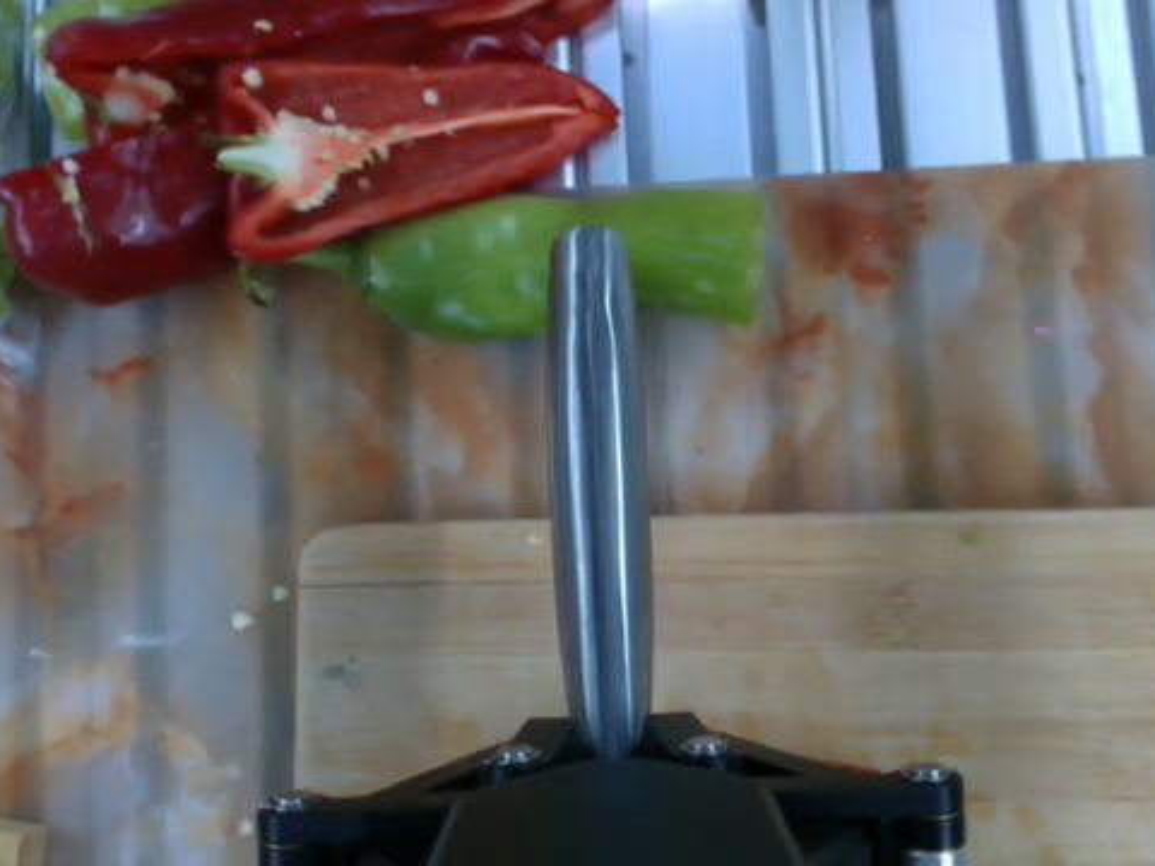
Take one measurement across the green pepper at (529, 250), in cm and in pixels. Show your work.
Actual size: about 4.2 cm
Edges: (526, 194), (534, 331)
Apparent size = sqrt((534 - 526)^2 + (331 - 194)^2) = 137 px
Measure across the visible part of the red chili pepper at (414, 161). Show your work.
Actual size: about 10.2 cm
Edges: (220, 161), (561, 161)
Apparent size = 561 - 220 = 341 px
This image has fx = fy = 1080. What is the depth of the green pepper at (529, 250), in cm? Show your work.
Depth = focal length * actual size / apparent size = 1080 * 4.2 / 137 = 33.1 cm
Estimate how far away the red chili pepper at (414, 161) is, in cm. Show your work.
Depth = focal length * actual size / apparent size = 1080 * 10.2 / 341 = 32.3 cm
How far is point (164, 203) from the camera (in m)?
0.323
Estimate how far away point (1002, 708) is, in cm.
30.5
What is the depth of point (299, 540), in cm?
34.3
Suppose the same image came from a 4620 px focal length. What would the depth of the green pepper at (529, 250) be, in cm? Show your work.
Depth = focal length * actual size / apparent size = 4620 * 4.2 / 137 = 141.6 cm
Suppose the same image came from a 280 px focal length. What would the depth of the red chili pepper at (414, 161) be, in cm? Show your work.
Depth = focal length * actual size / apparent size = 280 * 10.2 / 341 = 8.4 cm
